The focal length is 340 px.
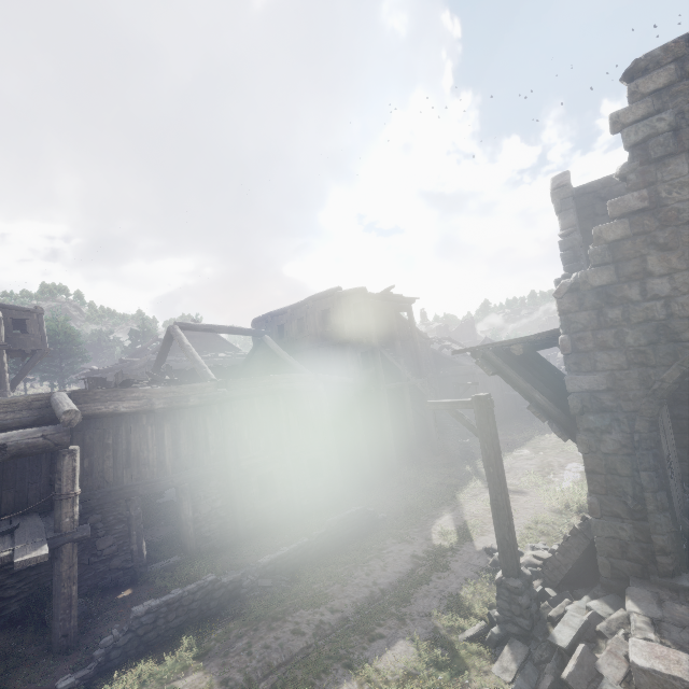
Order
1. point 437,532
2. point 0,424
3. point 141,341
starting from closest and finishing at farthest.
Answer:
point 0,424 → point 437,532 → point 141,341

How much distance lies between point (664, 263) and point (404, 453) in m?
19.0

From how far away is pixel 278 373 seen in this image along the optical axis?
18250 mm

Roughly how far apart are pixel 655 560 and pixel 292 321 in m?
18.8

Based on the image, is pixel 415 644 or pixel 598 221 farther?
pixel 598 221

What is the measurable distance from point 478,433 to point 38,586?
10985 mm

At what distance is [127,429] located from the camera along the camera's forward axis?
35.2ft

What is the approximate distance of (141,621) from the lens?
7.19m

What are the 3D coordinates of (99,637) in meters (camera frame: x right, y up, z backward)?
(-5.41, -6.48, -7.61)

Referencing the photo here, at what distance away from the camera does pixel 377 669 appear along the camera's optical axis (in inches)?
241

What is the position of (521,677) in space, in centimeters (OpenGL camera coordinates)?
(295, -555, -573)

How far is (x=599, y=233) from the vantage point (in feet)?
22.4

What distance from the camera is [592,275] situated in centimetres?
693

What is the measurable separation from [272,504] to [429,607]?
290 inches

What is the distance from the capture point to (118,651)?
22.5 feet

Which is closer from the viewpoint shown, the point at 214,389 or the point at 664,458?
the point at 664,458

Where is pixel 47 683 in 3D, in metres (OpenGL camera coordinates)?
(-5.54, -6.32, -6.43)

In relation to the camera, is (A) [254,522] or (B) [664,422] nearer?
(B) [664,422]

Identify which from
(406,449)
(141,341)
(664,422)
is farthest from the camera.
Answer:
(141,341)

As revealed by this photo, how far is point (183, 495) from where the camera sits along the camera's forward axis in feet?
37.2

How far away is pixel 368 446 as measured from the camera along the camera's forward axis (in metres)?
21.4

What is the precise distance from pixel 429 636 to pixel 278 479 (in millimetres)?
8186

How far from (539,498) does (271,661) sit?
11.7 metres
